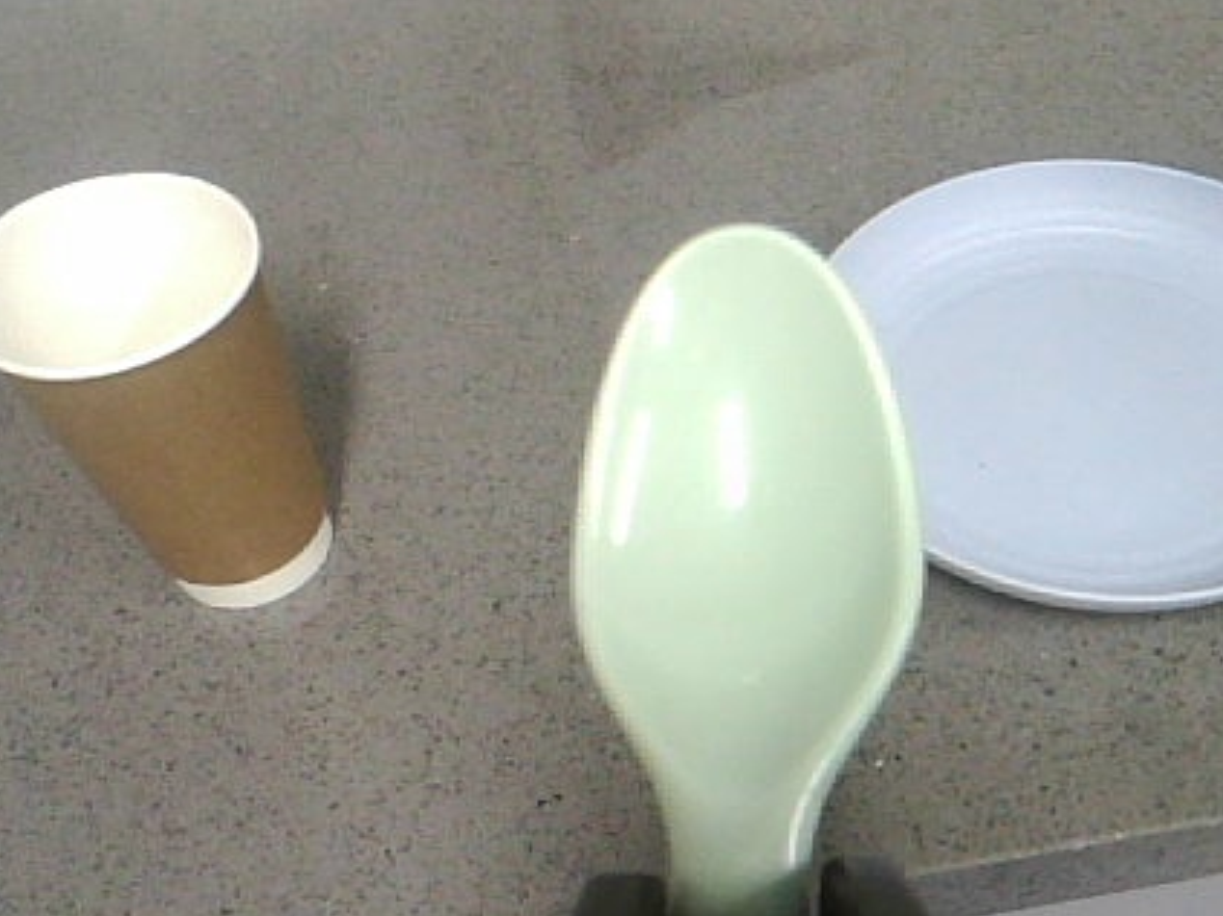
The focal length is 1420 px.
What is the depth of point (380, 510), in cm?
53.0
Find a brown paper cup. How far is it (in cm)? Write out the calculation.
Pixel: (108, 293)
Edge pixels: (80, 463), (264, 301)
Span in the image = √((264 − 80)² + (463 − 301)²) = 245 px
True span ≈ 7.6 cm
Depth = focal length × true span ÷ span in the image = 1420 × 7.6 ÷ 245 = 44.0 cm
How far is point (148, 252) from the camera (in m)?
0.452
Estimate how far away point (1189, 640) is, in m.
0.478
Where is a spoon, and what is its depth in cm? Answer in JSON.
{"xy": [750, 567], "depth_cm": 13.2}
